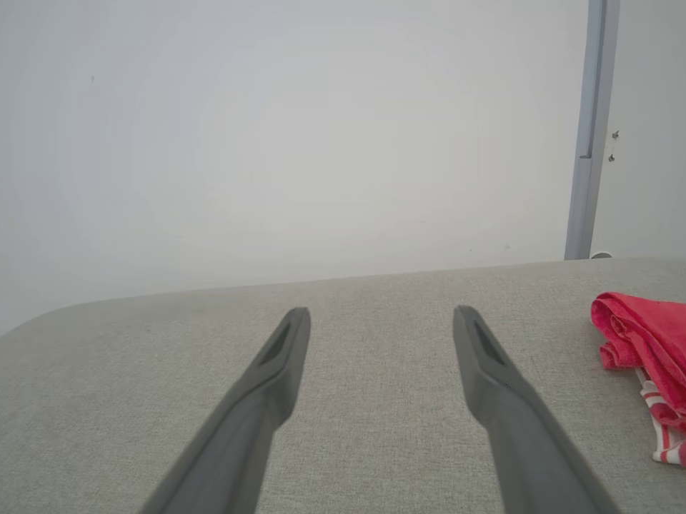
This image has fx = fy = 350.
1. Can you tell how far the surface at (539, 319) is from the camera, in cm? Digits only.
34.5
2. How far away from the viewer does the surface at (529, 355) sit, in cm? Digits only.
30.6
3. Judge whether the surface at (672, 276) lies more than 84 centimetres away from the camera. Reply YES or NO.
NO
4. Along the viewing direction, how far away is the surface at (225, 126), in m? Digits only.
0.622
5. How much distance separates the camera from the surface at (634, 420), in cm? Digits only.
23.0
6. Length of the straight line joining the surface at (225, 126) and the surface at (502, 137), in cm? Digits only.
47.8
